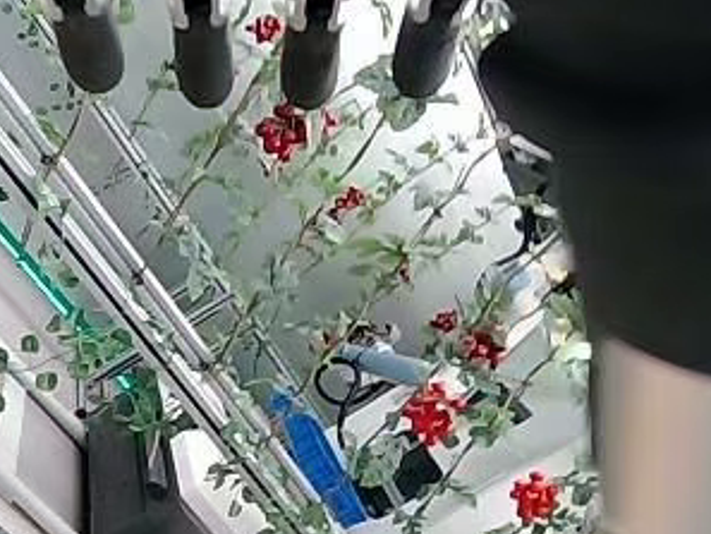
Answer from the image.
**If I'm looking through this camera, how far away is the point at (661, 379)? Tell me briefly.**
Measured from the camera, the point at (661, 379) is 0.090 meters away.

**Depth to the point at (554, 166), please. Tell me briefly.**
Measured from the camera, the point at (554, 166) is 0.091 meters away.

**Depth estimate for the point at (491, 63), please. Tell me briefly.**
The range from the camera to the point at (491, 63) is 0.095 meters.

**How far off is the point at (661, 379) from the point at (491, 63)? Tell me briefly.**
The 3D distance between the point at (491, 63) and the point at (661, 379) comes to 0.042 meters.

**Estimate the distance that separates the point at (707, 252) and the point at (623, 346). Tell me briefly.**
The 3D distance between the point at (707, 252) and the point at (623, 346) comes to 0.018 meters.

